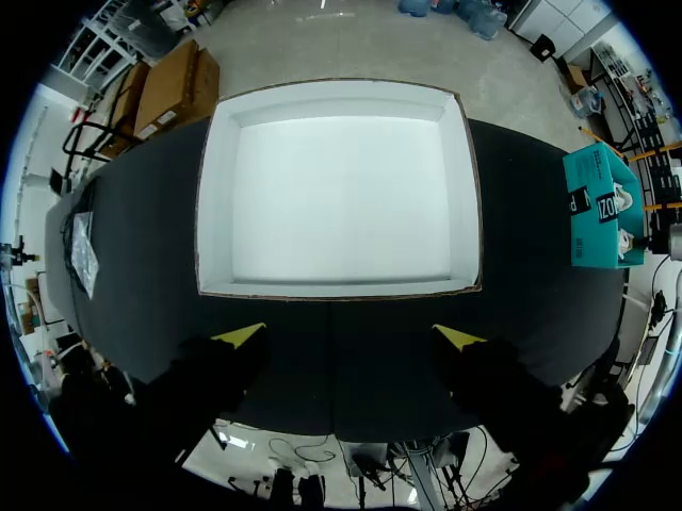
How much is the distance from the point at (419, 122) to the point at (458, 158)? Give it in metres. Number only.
0.116

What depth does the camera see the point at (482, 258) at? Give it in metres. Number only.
0.253

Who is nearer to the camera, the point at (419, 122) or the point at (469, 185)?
point at (469, 185)

